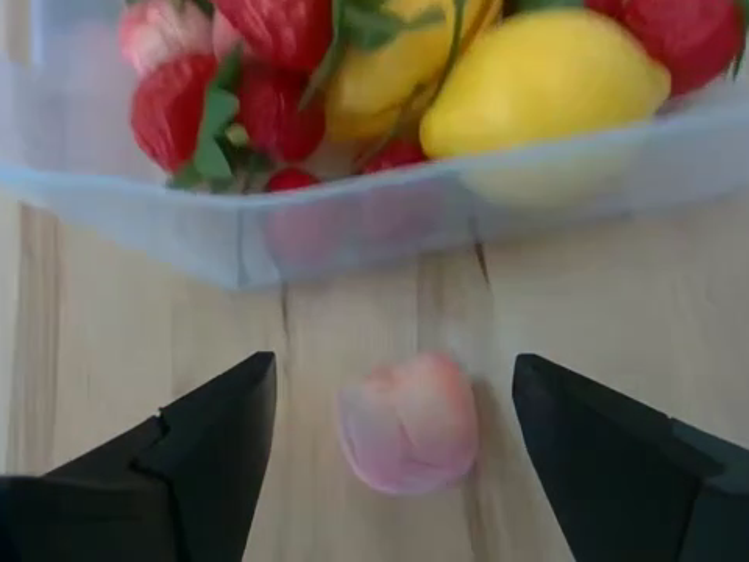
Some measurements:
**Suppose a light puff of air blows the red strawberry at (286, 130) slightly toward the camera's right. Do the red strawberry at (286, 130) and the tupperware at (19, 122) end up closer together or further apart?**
further apart

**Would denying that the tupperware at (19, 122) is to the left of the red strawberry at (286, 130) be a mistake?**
yes

